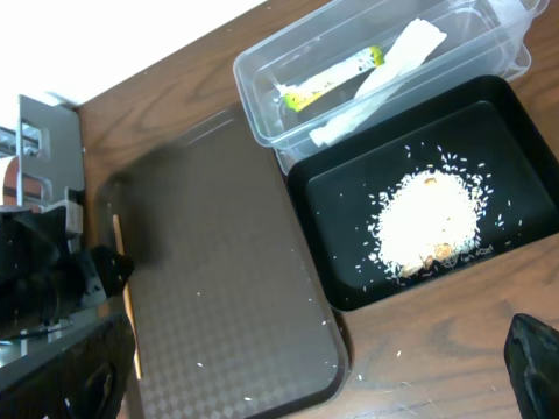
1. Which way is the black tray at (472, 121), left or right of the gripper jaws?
That's right.
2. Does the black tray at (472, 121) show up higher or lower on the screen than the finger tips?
In the photo, the black tray at (472, 121) appears higher than the finger tips.
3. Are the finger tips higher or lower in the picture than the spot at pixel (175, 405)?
In the picture, the finger tips appear higher than the spot at pixel (175, 405).
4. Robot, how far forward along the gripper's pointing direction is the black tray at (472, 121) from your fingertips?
The black tray at (472, 121) is 37.5 cm ahead.
